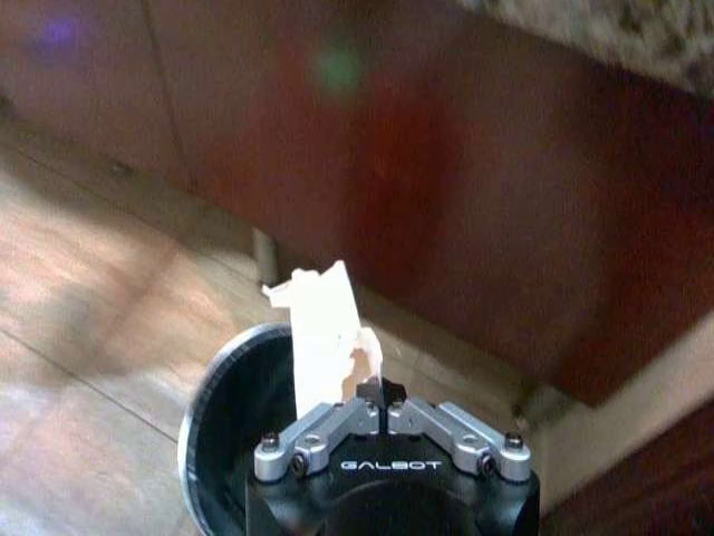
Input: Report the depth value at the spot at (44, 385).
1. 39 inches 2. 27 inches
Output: 2.
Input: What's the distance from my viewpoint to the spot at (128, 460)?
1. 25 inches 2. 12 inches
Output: 1.
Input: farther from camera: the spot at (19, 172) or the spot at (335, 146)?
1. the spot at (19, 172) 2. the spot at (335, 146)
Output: 1.
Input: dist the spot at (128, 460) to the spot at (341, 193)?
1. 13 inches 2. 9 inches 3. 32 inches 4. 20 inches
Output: 4.
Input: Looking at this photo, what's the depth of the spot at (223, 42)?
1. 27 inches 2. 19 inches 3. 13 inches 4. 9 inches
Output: 2.
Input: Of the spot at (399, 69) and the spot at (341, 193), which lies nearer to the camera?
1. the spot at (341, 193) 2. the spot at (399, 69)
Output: 2.
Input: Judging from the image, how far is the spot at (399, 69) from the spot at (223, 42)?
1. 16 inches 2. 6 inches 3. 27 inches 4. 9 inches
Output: 4.
